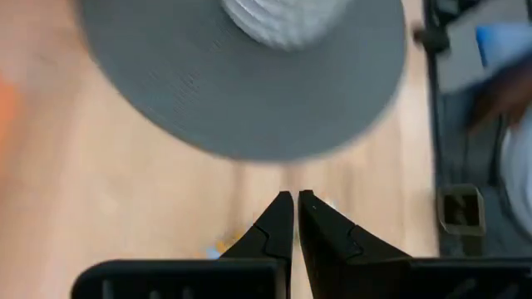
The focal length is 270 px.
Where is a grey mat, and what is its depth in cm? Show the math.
Location: (241, 91)
Edge pixels: (110, 80), (399, 80)
Size in the image = 399 - 110 = 289 px
Actual size ≈ 31.4 cm
Depth = focal length · actual size / size in the image = 270 · 31.4 / 289 = 29.3 cm
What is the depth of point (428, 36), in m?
0.35
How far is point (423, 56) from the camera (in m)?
0.35
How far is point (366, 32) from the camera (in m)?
0.33
